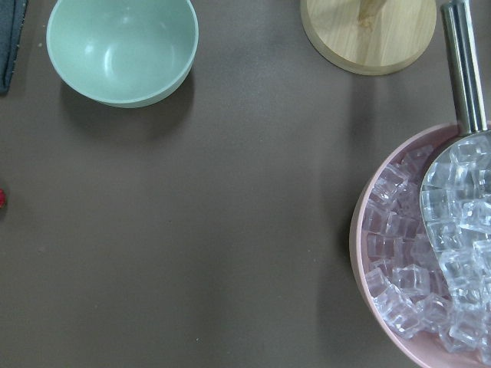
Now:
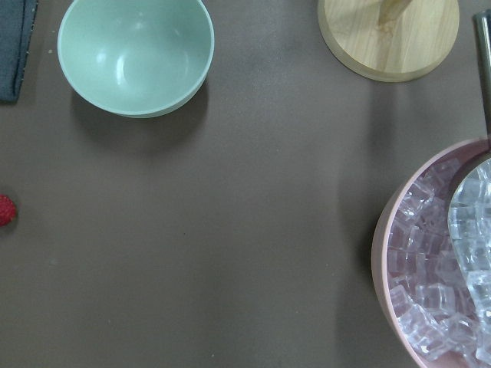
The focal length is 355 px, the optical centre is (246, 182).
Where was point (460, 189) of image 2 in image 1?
[432, 173]
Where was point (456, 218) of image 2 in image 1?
[430, 201]
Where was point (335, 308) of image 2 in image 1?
[317, 293]
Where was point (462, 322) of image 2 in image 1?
[437, 302]
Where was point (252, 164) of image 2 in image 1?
[237, 154]
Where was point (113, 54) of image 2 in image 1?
[101, 46]
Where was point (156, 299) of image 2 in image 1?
[143, 284]
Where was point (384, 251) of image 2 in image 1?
[359, 233]
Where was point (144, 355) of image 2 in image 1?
[130, 339]
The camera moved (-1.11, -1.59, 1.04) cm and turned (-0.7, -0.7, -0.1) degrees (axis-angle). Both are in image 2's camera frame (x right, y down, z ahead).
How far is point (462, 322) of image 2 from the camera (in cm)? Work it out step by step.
In image 1: (437, 302)
Lens distortion: small
With the camera's turn undone = (437, 302) rotated by (0.7, 0.7, 0.1) degrees = (442, 298)
Disparity in y = 298 - 322 = -24 px
Pixels from centre = 298 - 182 = 116 px
Depth = (focal length * move down - pixels from centre * move ahead) / disparity = (355 * (-1.59) - 116 * 1.04) / (-24) = (-564.45 - 120.64) / (-24) = -685.09 / (-24) = 28.5 cm
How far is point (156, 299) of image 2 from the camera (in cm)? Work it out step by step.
In image 1: (143, 284)
Lens distortion: small
With the camera's turn undone = (143, 284) rotated by (0.7, 0.7, 0.1) degrees = (148, 279)
Disparity in y = 279 - 299 = -20 px
Pixels from centre = 279 - 182 = 97 px
Depth = (focal length * move down - pixels from centre * move ahead) / disparity = (355 * (-1.59) - 97 * 1.04) / (-20) = (-564.45 - 100.88) / (-20) = -665.33 / (-20) = 33.3 cm
